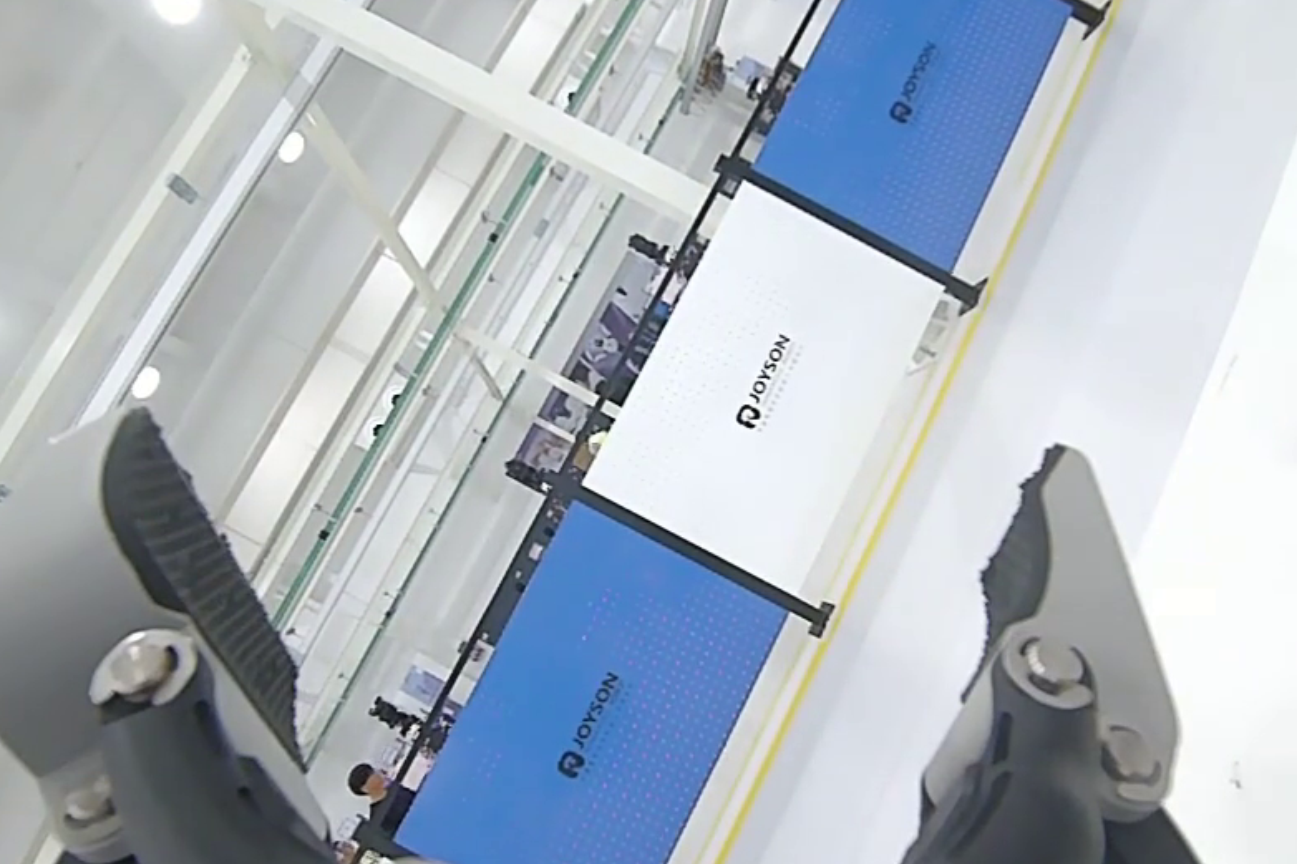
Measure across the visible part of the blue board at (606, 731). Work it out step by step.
Physical size ≈ 85.7 cm
Endpoints: (487, 672), (705, 781)
Apparent size = √((705 - 487)² + (781 - 672)²) = 244 px
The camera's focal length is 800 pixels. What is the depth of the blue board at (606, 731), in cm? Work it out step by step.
Depth = focal length · physical size / apparent size = 800 · 85.7 / 244 = 281.0 cm
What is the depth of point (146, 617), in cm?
8.3
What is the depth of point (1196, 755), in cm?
39.1
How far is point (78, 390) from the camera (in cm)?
403.5
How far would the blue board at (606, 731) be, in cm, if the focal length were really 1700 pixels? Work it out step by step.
Depth = focal length · physical size / apparent size = 1700 · 85.7 / 244 = 597.1 cm
